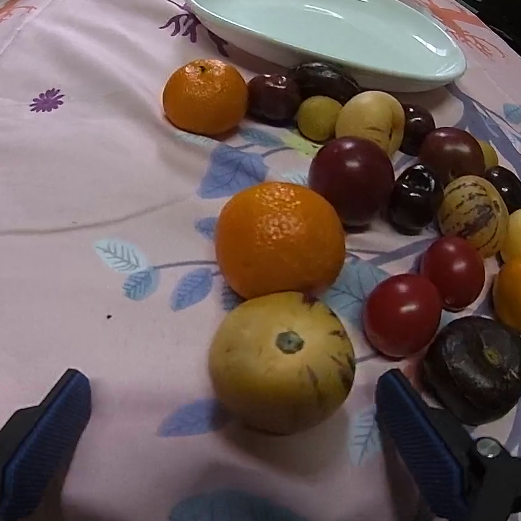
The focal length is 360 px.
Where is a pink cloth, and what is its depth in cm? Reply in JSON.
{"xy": [7, 202], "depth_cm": 15.6}
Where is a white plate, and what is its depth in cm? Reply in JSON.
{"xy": [285, 16], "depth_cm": 27.8}
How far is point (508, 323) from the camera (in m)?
0.13
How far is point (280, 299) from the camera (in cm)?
11.3
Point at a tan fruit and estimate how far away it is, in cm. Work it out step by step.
Position in the image: (282, 361)
Edge pixels: (213, 386), (349, 341)
Size in pixels = sqrt((349 - 213)^2 + (386 - 341)^2) = 143 px
Physical size ≈ 4.3 cm
Depth = focal length * physical size / size in pixels = 360 * 4.3 / 143 = 10.8 cm
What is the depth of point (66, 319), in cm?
13.1
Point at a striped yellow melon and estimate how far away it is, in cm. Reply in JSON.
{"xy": [472, 212], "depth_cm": 13.9}
